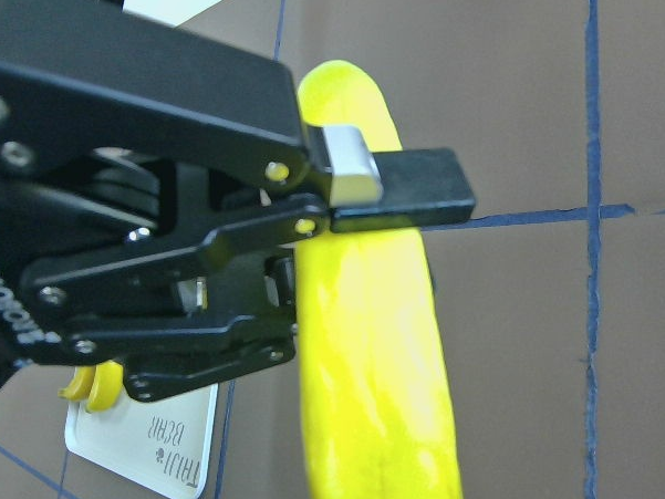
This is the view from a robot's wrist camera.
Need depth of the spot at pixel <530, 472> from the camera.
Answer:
roughly 37.5 centimetres
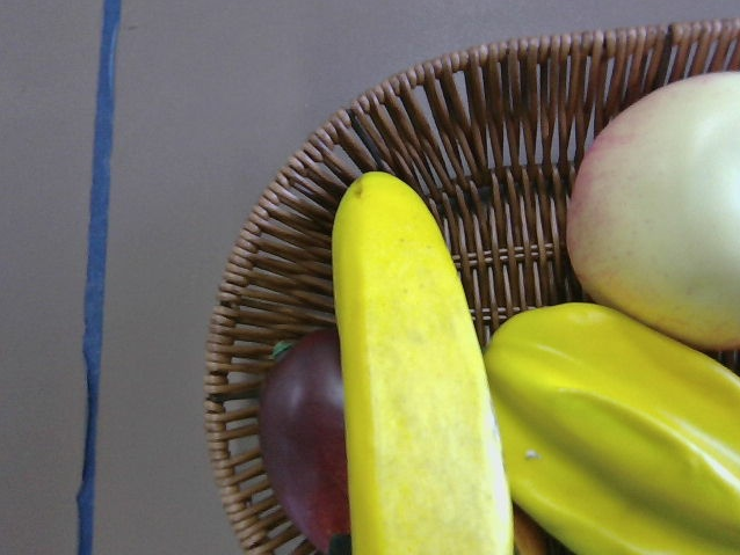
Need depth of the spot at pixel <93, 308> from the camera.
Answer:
roughly 24.9 centimetres
